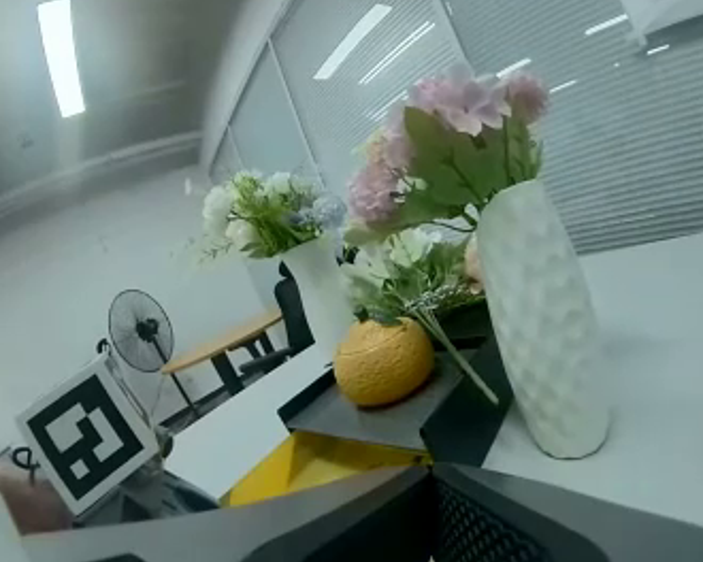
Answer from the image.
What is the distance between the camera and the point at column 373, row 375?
27.2 centimeters.
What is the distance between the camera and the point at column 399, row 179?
20.5 centimeters.
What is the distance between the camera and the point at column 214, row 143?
323.1 centimeters.
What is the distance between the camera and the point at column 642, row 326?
28.0 centimeters.
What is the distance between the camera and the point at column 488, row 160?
18.2 centimeters.
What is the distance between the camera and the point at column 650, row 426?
16.3 centimeters.
